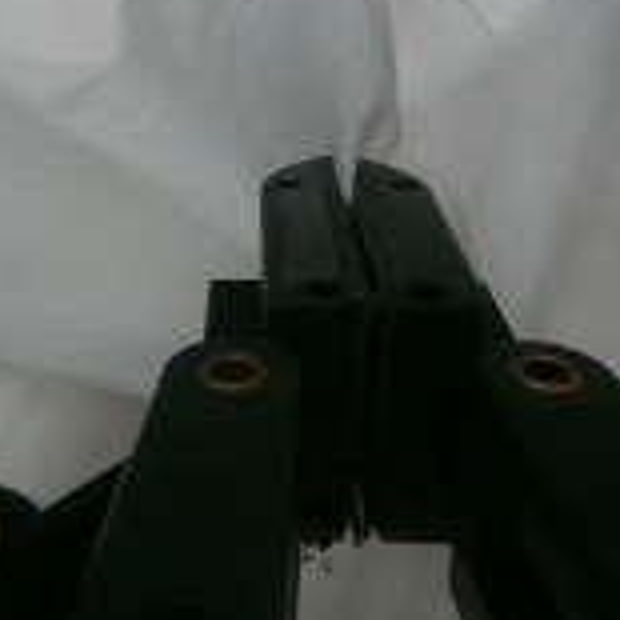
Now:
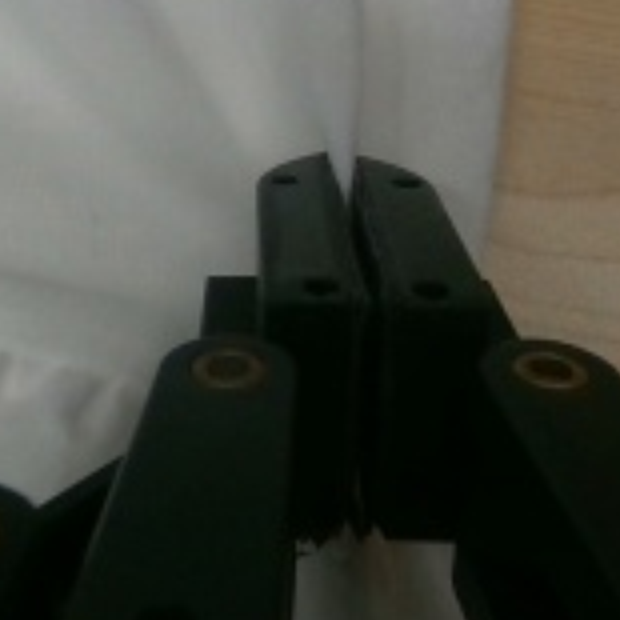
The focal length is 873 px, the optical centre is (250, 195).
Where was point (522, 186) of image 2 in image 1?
out of view
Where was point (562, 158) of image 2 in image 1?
out of view
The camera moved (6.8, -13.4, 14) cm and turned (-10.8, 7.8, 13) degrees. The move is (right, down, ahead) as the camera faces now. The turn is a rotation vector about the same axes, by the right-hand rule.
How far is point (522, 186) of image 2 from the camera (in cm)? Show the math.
Same point in image 1: out of view, so can't triangulate
Estimated depth: about 11.7 cm
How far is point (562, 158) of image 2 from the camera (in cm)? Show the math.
Same point in image 1: out of view, so can't triangulate
Estimated depth: about 11.9 cm
